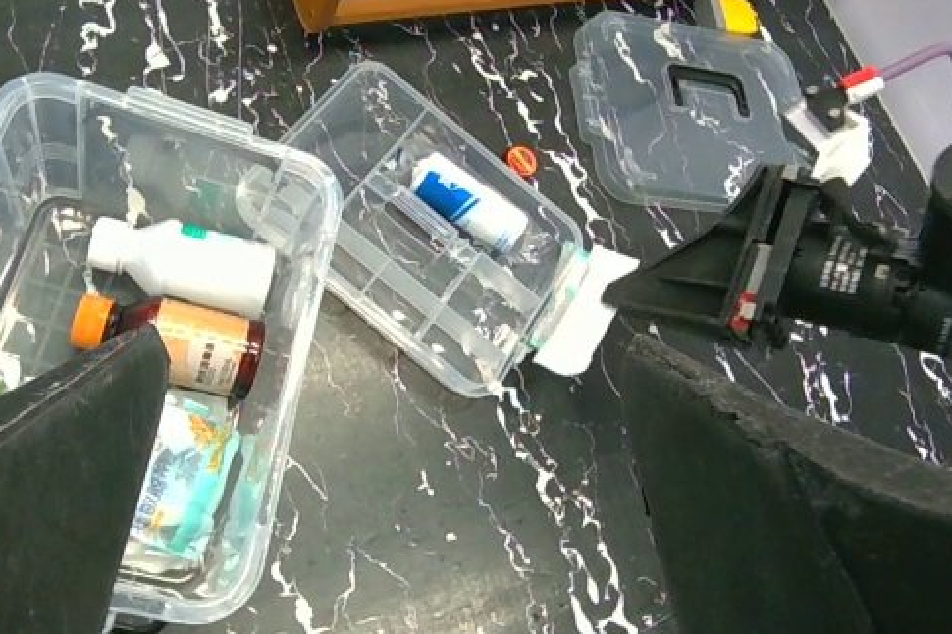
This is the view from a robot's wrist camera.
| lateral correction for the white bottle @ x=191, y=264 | left |
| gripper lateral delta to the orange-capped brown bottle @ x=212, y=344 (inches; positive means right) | -3.8 |
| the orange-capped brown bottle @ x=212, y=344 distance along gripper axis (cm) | 14.3 |
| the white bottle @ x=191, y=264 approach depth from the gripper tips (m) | 0.184 |
